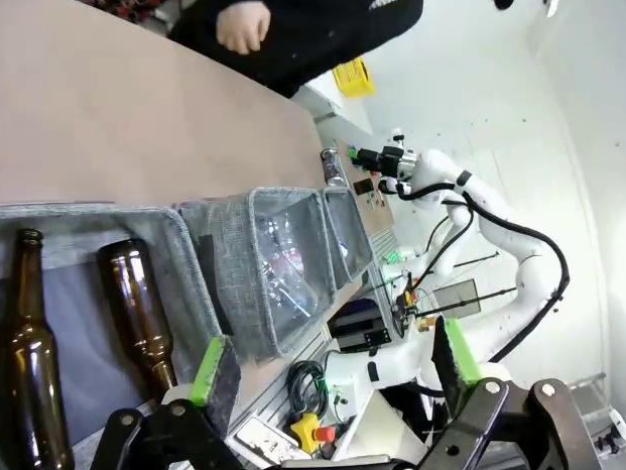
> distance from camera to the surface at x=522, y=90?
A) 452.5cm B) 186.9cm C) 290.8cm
C)
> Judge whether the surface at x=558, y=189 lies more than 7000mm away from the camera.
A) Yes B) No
B)
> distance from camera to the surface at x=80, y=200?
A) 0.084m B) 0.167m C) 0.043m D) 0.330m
D)
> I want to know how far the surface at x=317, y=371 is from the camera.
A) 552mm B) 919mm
B)
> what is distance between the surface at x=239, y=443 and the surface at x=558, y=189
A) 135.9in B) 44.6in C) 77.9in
A)
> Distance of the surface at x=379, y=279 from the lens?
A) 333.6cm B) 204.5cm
B)
